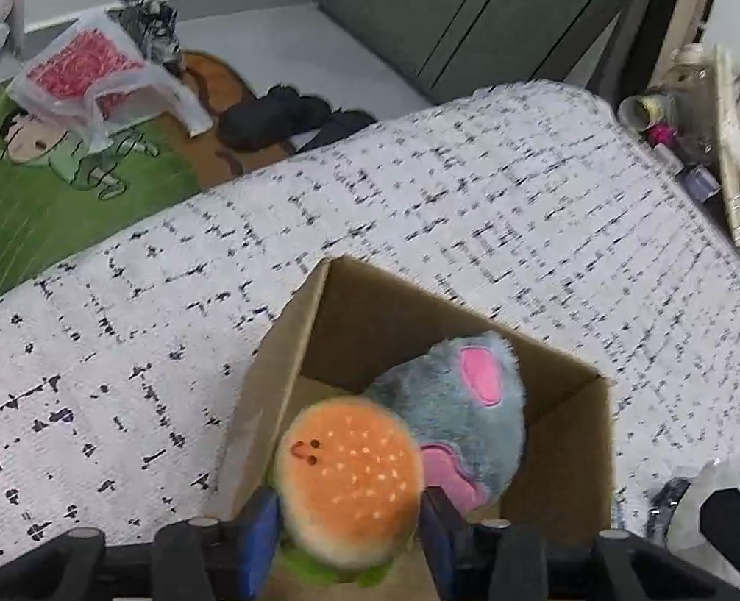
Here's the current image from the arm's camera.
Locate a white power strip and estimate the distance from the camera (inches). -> I can't see the white power strip here.
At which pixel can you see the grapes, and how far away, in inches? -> No grapes in view, so I can't say.
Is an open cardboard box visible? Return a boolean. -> true
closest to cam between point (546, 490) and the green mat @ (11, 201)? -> point (546, 490)
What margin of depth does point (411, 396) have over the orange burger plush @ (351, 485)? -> 3.4 in
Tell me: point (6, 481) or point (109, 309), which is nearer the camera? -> point (6, 481)
